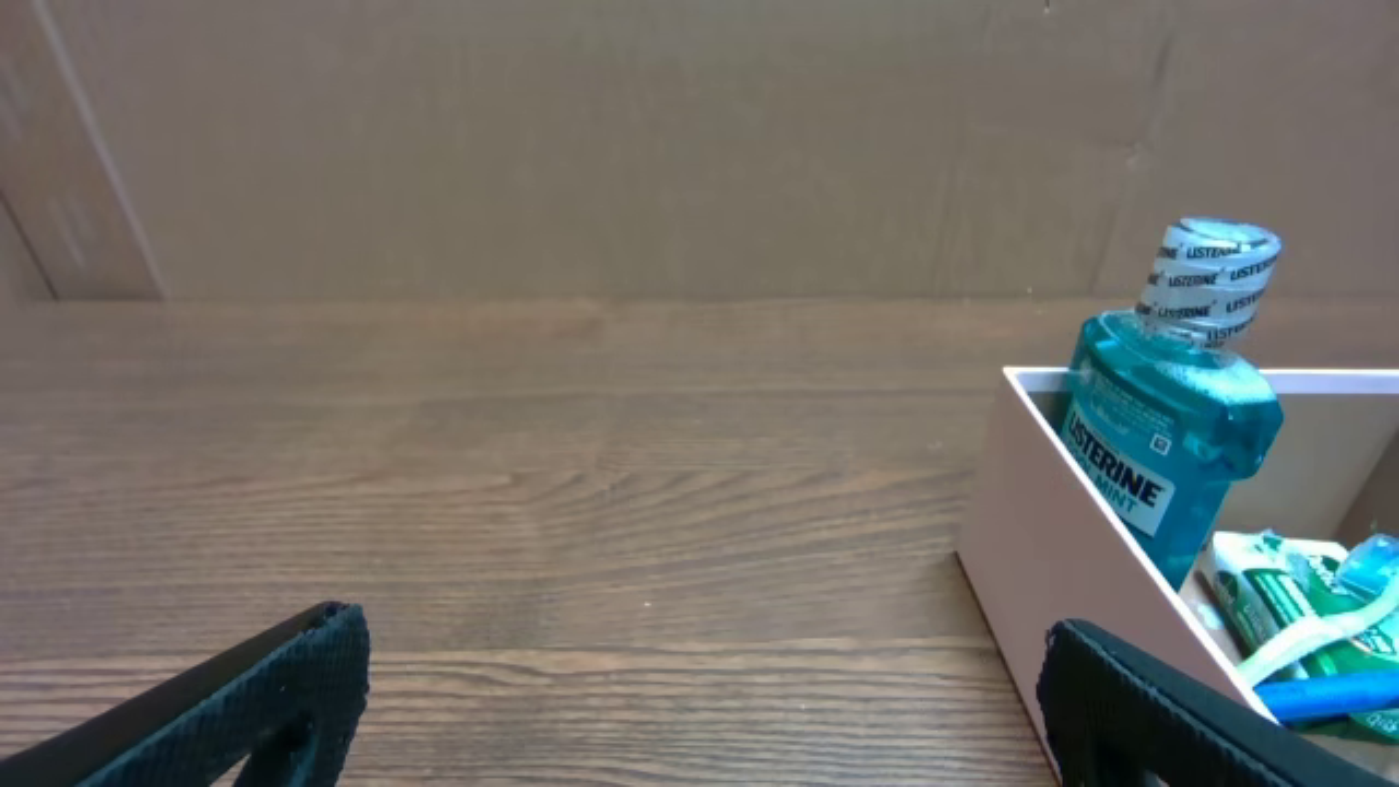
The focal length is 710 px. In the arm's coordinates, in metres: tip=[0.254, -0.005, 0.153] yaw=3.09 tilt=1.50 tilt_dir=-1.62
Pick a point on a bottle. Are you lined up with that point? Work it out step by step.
Bottle: pixel (1172, 418)
Going straight down, the gripper lands: below the image
Offset right in the image ≈ 0.155 m
Offset up in the image ≈ 0.130 m
Image right, in the arm's axes = (cos(yaw), sin(yaw)) = (cos(3.09), sin(3.09)) = (-0.999, 0.052)
Image up, in the arm's axes = (-sin(yaw), cos(yaw)) = (-0.052, -0.999)
Move = offset right × image right + offset up × image up = 0.155 × (-0.999, 0.052) + 0.130 × (-0.052, -0.999) = (-0.162, -0.122) m
New position = tip + move = (0.254, -0.005) + (-0.162, -0.122) = (0.092, -0.127) m
Distance to move = √((-0.162)² + (-0.122)²) = 0.203 m
Lined up (within 0.02 m)? 0.203 ≥ 0.02, so no
